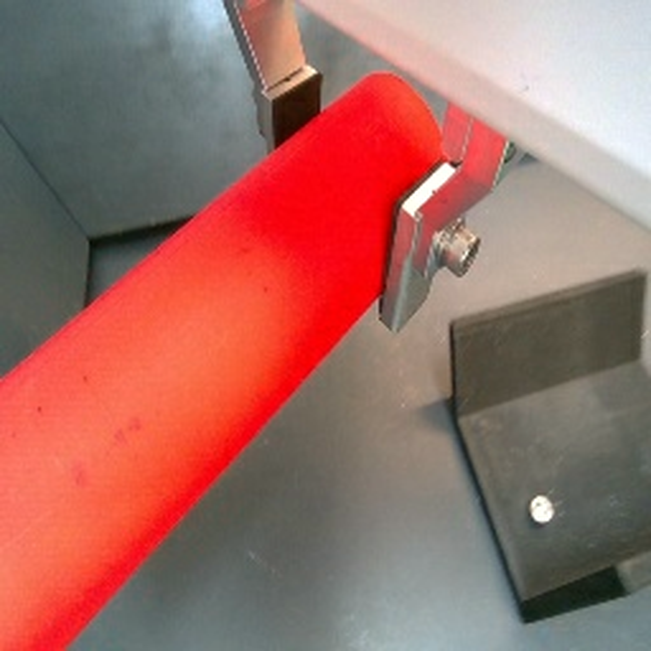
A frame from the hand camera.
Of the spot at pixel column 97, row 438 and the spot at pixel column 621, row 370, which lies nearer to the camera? the spot at pixel column 97, row 438
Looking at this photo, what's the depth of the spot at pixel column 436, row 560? approx. 193 mm
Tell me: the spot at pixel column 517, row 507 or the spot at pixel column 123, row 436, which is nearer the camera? the spot at pixel column 123, row 436
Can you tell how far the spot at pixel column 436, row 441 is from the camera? approx. 219 mm
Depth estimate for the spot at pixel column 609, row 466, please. approx. 206 mm
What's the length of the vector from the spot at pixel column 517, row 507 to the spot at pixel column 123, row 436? approx. 183 mm
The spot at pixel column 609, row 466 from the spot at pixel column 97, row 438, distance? approx. 235 mm
